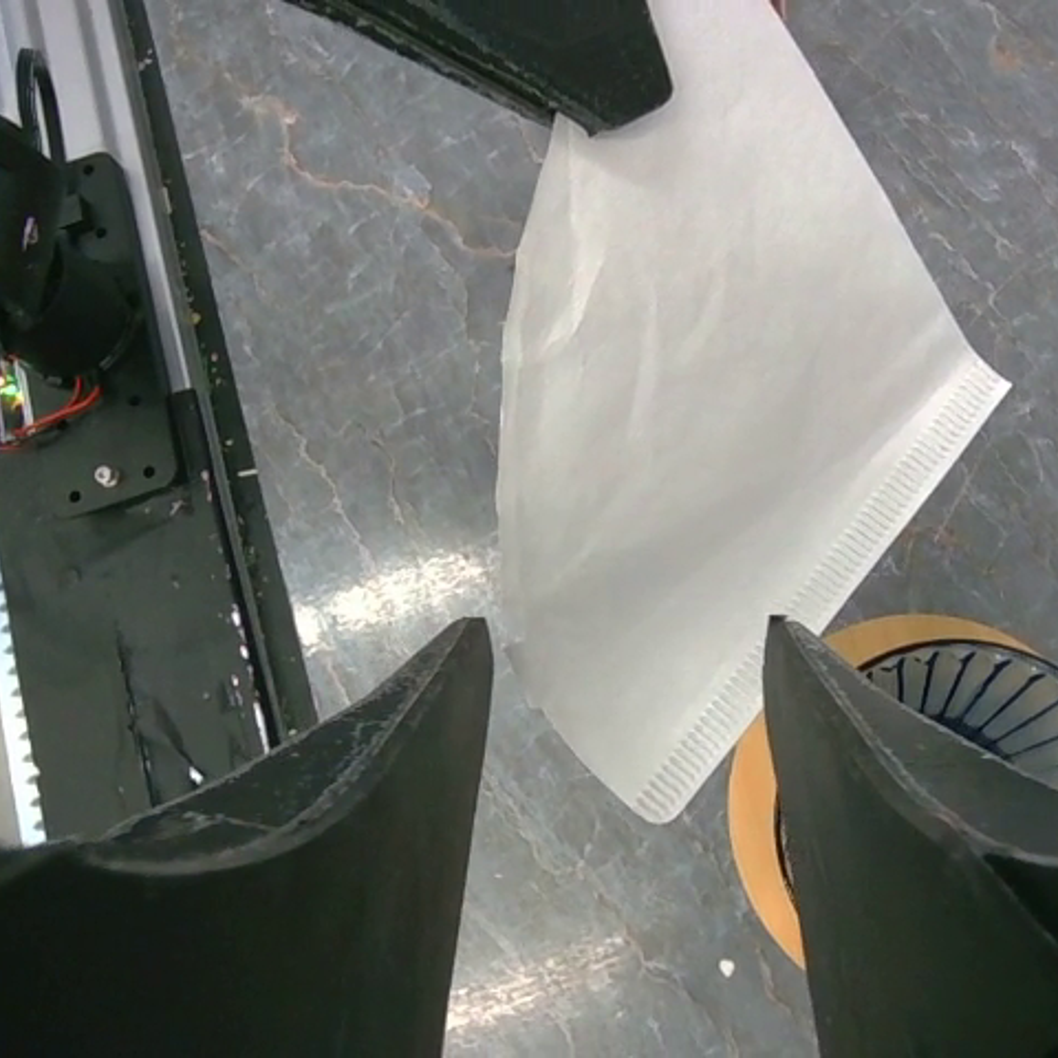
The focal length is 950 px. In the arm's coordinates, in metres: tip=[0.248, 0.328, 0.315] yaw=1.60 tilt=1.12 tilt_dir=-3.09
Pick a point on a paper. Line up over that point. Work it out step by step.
Paper: pixel (754, 391)
Where the gripper would land: (631, 654)
Error right in the image ≈ 0.022 m
Error up in the image ≈ 0.042 m
Image right, in the arm's axes = (cos(yaw), sin(yaw)) = (cos(1.60), sin(1.60)) = (-0.029, 1.000)
Image up, in the arm's axes = (-sin(yaw), cos(yaw)) = (-1.000, -0.029)
Move = error right × image right + error up × image up = 0.022 × (-0.029, 1.000) + 0.042 × (-1.000, -0.029) = (-0.043, 0.021) m
New position = tip + move = (0.248, 0.328) + (-0.043, 0.021) = (0.205, 0.349) m
Distance to move = √((-0.043)² + 0.021²) = 0.048 m
Lined up before the move (within 0.02 m)? 0.048 ≥ 0.02, so no
